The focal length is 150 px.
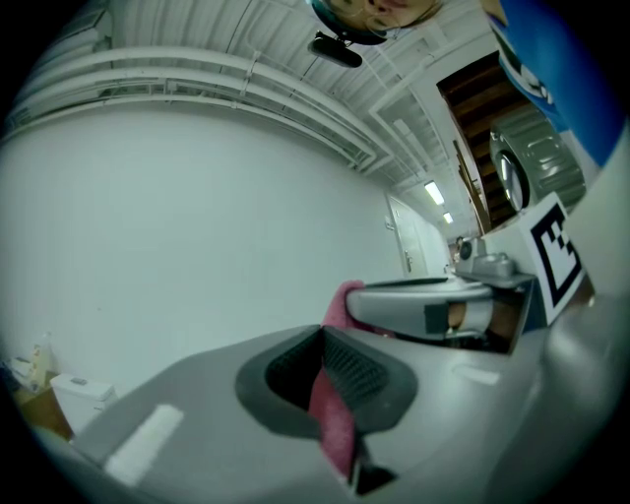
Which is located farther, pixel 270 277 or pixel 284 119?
pixel 284 119

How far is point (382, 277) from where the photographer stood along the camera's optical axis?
1.60 metres

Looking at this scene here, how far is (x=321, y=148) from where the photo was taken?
1547 mm

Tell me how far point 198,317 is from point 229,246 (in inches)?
16.38

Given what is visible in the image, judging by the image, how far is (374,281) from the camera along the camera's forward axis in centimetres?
149.2

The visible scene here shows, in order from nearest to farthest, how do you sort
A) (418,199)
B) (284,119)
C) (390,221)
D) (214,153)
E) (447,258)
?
1. (214,153)
2. (284,119)
3. (390,221)
4. (418,199)
5. (447,258)

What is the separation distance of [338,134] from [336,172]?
47.7 centimetres

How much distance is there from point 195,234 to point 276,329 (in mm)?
710

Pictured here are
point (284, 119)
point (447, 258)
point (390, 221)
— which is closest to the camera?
point (284, 119)

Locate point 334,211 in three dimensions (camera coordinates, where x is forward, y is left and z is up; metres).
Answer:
(1.384, -0.142, 0.394)

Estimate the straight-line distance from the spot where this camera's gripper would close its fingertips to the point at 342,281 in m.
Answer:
1.14

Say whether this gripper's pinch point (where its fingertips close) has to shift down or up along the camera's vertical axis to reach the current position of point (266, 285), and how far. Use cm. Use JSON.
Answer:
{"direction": "down", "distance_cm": 14.8}

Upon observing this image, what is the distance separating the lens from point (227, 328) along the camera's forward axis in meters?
0.66

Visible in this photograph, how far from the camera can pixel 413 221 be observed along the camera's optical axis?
2789 millimetres

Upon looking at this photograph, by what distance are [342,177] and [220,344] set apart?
185.1 centimetres

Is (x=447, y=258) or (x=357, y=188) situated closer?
(x=357, y=188)

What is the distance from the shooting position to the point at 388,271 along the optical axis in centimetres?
170.8

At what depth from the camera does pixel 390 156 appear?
1.64m

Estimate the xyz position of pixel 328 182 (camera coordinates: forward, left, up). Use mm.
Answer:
(1443, -92, 719)

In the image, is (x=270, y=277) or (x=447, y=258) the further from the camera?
(x=447, y=258)

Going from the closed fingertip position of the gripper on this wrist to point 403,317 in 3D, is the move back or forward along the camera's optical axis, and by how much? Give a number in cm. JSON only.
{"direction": "back", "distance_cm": 3.6}

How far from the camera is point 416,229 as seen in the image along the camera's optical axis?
2.79 metres

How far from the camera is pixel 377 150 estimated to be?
64.85 inches

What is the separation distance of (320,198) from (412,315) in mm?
1352

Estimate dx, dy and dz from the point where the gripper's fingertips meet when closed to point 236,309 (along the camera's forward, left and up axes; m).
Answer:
(0.603, 0.454, -0.257)

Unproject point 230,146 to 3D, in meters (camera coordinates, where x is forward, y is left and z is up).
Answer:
(0.899, 0.681, 0.819)

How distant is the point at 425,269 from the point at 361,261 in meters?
2.10
